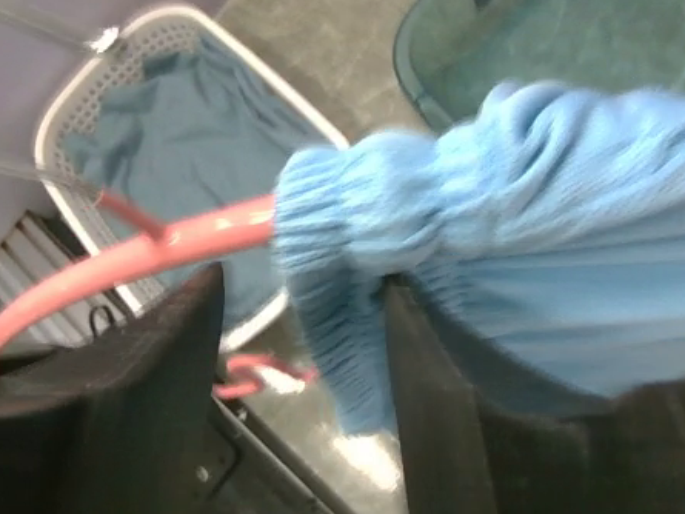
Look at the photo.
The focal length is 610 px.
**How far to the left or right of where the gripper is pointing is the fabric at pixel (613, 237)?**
right: 2.8 in

